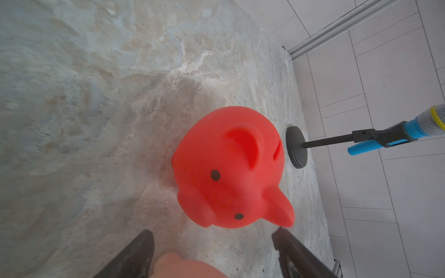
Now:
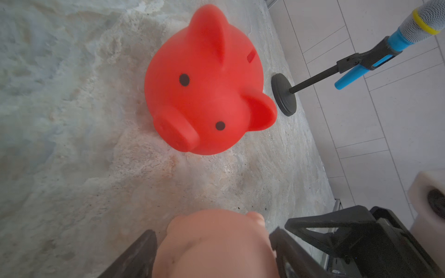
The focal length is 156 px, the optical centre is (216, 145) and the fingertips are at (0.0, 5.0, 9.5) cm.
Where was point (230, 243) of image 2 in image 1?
out of view
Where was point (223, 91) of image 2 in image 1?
[248, 192]
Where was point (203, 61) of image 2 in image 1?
[236, 162]
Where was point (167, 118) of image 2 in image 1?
[191, 199]
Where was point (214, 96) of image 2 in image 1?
[239, 194]
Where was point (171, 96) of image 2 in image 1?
[199, 181]
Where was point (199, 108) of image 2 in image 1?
[223, 199]
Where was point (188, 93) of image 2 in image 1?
[216, 187]
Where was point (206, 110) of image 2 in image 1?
[230, 204]
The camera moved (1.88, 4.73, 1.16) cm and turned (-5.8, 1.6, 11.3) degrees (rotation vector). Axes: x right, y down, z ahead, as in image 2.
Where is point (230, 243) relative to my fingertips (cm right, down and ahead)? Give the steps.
Same point in image 1: out of view, so can't triangulate
Estimated depth: about 8.6 cm
Right of the camera: about 0.8 cm
Down from the camera: about 5.1 cm
From the fingertips = (right, down, depth) - fingertips = (0.8, 5.1, 8.6) - (0.0, 5.0, 9.5) = (0.8, 0.1, -0.9) cm
Between the fingers? yes
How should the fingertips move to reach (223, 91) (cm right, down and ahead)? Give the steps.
Same point in image 1: (248, 192)
Lens distortion: small, but non-square pixels can throw off triangulation
Estimated depth: about 10.5 cm
Right of the camera: about 0.5 cm
Down from the camera: about -3.4 cm
From the fingertips = (right, down, depth) - fingertips = (0.5, -3.4, 10.5) - (0.0, 5.0, 9.5) = (0.5, -8.4, 1.0) cm
Between the fingers? no
